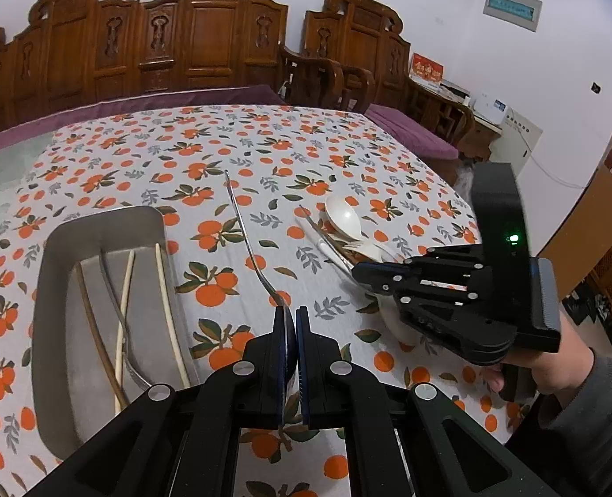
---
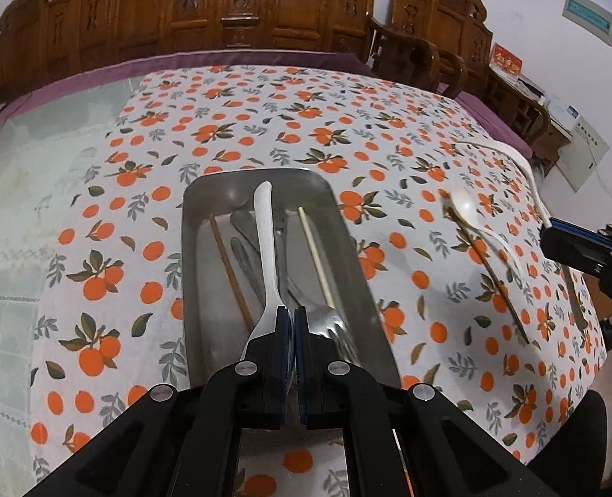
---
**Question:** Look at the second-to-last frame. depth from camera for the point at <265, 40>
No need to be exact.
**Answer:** 1.00 m

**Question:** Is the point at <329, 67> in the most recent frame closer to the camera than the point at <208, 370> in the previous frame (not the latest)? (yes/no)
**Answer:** No

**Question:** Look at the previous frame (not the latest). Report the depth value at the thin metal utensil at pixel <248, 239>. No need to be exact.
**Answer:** 0.30 m

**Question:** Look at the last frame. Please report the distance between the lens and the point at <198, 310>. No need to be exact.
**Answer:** 0.20 m

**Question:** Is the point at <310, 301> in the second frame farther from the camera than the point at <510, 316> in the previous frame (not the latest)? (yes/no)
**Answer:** Yes

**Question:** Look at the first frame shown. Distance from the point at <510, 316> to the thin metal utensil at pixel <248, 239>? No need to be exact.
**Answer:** 0.26 m

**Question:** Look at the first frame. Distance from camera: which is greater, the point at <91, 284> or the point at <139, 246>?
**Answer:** The point at <139, 246>

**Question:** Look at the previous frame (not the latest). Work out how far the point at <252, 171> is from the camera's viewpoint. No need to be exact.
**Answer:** 0.39 m

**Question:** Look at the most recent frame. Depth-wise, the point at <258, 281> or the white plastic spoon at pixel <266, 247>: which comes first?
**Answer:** The white plastic spoon at pixel <266, 247>

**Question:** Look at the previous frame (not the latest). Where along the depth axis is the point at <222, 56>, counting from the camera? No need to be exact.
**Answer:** 0.97 m

